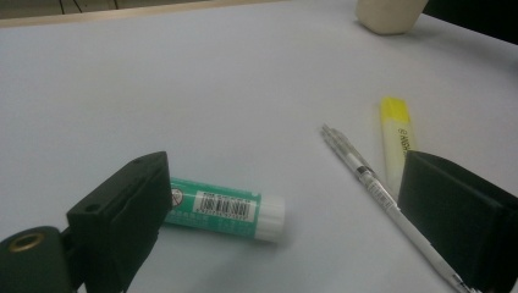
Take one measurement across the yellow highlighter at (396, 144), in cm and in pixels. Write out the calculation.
True span ≈ 2.3 cm
Opposite edges: (384, 146), (414, 143)
Apparent span = √((414 − 384)² + (146 − 143)²) = 30 px
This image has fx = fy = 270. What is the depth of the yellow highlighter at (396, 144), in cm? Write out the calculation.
Depth = focal length × true span ÷ apparent span = 270 × 2.3 ÷ 30 = 20.7 cm
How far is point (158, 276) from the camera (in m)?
0.137
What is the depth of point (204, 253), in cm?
14.8
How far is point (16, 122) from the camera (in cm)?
20.5
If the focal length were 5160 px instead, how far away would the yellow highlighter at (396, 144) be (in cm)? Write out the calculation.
Depth = focal length × true span ÷ apparent span = 5160 × 2.3 ÷ 30 = 395.6 cm
